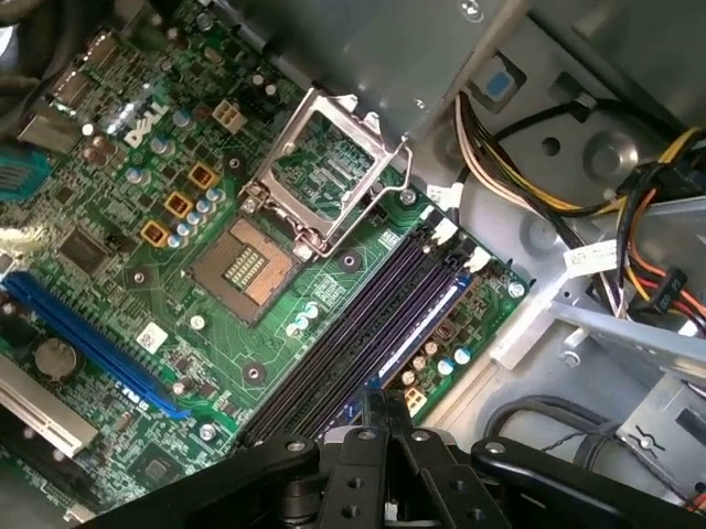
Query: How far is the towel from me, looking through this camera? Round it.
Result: not in this picture
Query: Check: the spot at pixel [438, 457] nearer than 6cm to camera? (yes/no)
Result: no
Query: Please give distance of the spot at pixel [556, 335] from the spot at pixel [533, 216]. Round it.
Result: ~7cm
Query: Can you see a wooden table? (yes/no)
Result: no
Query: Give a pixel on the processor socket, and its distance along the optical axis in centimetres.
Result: [246, 265], 22cm
